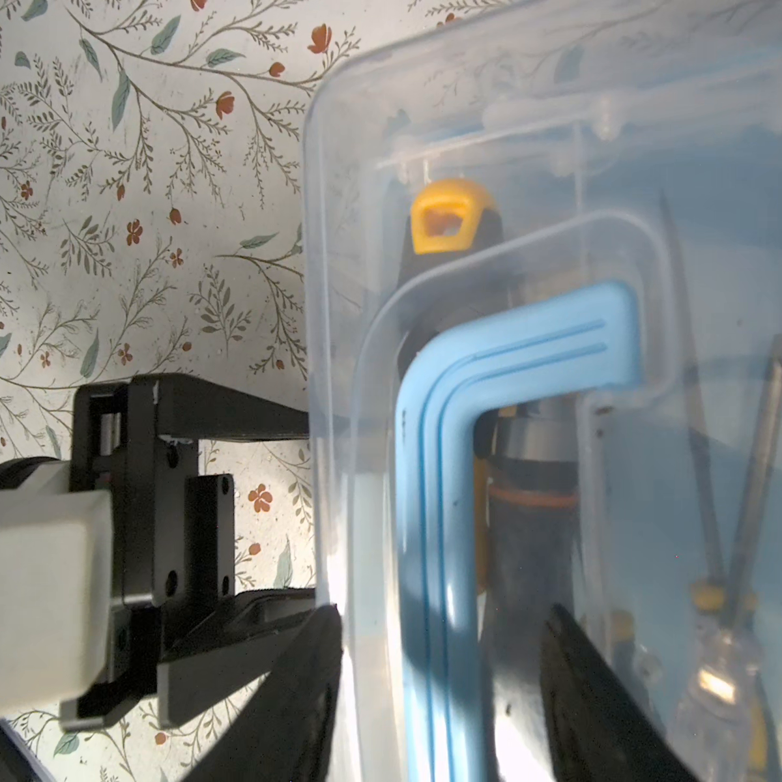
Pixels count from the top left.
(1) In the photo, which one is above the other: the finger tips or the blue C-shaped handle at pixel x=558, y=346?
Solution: the blue C-shaped handle at pixel x=558, y=346
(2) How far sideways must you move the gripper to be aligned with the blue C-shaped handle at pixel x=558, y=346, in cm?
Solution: 2.4cm right
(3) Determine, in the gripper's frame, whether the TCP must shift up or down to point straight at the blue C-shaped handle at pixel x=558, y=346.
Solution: up
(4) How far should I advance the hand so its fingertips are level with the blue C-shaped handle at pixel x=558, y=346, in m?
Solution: 0.019m
